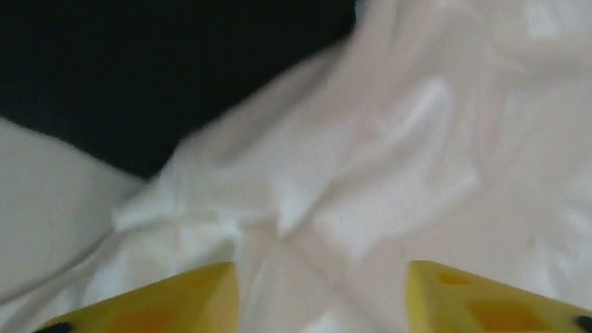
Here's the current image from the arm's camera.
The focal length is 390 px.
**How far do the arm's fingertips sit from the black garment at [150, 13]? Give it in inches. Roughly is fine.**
3in.

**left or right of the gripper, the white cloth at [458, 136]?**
Right.

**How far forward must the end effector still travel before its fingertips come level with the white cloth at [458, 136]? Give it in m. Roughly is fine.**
0.14m.

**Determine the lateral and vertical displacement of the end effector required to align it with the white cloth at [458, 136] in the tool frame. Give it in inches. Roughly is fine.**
Right 3in, down 1in.

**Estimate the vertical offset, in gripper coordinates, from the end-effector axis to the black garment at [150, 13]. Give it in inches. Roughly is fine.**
Up 2in.

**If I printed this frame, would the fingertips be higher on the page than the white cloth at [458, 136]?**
No.

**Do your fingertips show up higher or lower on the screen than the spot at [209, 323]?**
Higher.

